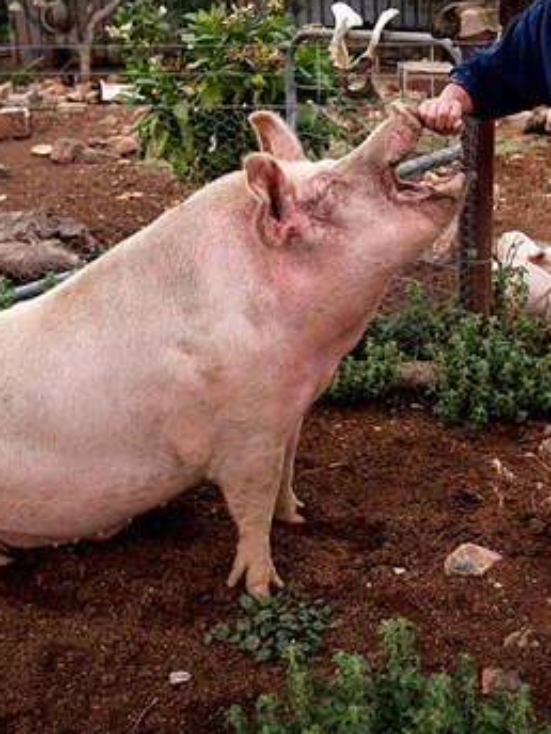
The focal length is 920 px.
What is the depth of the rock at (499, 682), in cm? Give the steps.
Endpoints: (480, 682), (521, 677)
True span ≈ 12.2 cm
Span in the image = sqrt((521 - 480)^2 + (682 - 677)^2) = 41 px
Distance from the camera = focal length * true span / span in the image = 920 * 12.2 / 41 = 273.8 cm
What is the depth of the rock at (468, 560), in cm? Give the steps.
Endpoints: (444, 560), (501, 560)
True span ≈ 20.4 cm
Span in the image = 501 - 444 = 57 px
Distance from the camera = focal length * true span / span in the image = 920 * 20.4 / 57 = 329.3 cm
